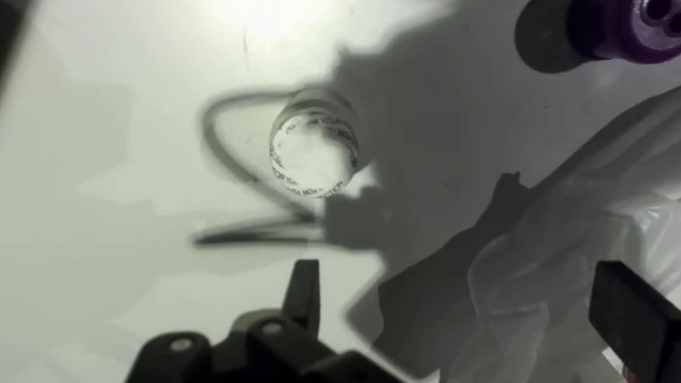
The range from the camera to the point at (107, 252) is 13.3 inches.
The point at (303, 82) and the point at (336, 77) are 0.8 inches apart.
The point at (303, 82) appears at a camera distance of 12.0 inches.
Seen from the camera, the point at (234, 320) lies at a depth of 13.8 inches.
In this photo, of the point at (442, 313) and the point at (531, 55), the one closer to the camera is the point at (531, 55).
